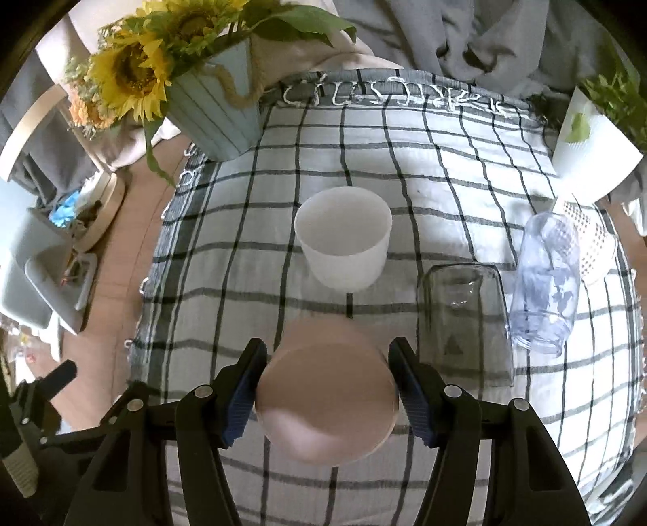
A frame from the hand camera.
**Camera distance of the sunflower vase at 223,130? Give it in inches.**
10.0 inches

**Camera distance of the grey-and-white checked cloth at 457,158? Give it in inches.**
10.1 inches

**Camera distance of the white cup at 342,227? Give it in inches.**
6.6 inches

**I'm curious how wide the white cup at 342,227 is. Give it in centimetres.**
6.4 centimetres

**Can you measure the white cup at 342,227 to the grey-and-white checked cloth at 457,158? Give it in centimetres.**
21.3 centimetres

